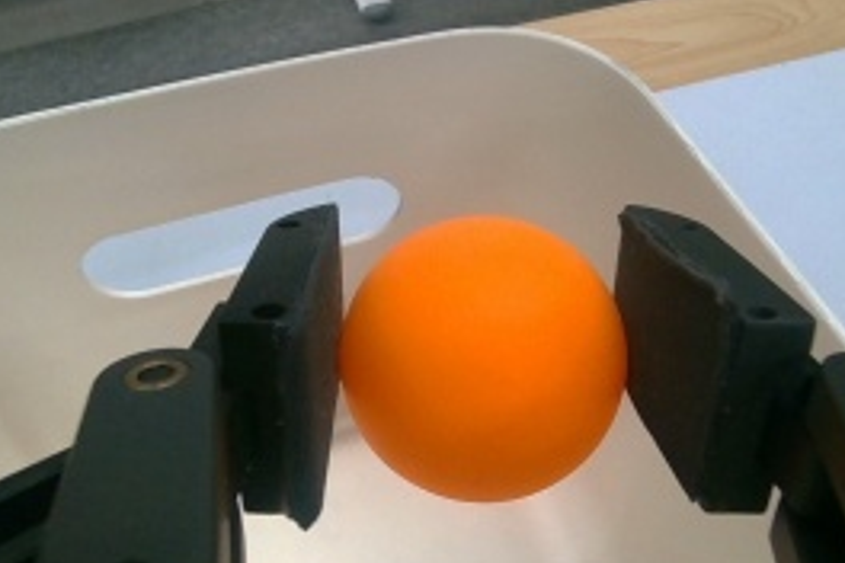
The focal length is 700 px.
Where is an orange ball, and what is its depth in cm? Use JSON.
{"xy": [484, 359], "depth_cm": 10.0}
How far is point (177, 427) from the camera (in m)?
0.07
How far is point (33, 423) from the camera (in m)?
0.20
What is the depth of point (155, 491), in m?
0.06
